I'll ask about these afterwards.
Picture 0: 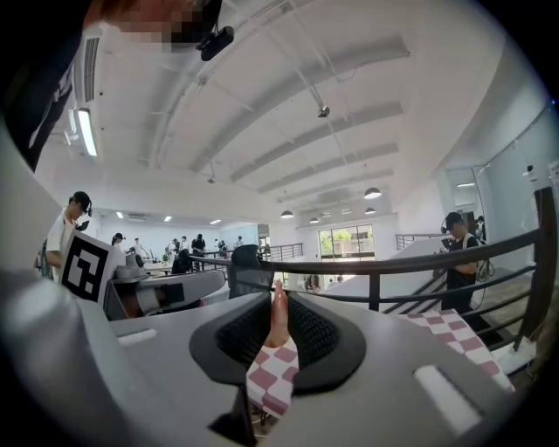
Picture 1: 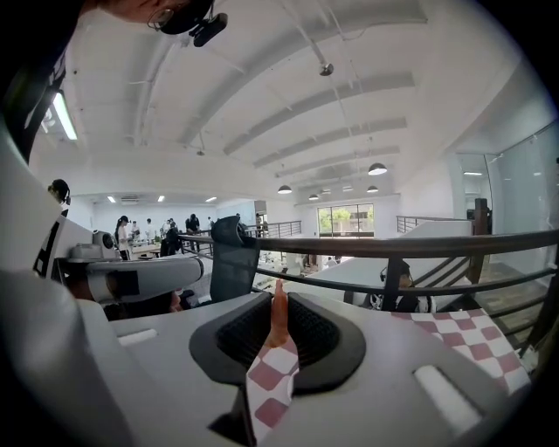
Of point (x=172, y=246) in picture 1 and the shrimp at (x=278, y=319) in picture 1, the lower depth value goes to the shrimp at (x=278, y=319) in picture 1.
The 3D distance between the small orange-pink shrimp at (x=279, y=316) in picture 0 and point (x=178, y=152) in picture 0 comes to 3.97 m.
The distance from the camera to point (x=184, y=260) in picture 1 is 0.10 m.
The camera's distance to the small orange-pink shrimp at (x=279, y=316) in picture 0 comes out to 0.10 m.
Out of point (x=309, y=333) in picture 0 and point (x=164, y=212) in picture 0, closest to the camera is point (x=309, y=333) in picture 0.
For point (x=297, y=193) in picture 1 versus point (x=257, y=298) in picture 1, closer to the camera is point (x=257, y=298) in picture 1.
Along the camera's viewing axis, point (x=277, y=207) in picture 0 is 5.94 m out.
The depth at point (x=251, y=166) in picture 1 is 4.82 m.
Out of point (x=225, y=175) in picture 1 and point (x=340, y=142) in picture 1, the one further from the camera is point (x=225, y=175) in picture 1.
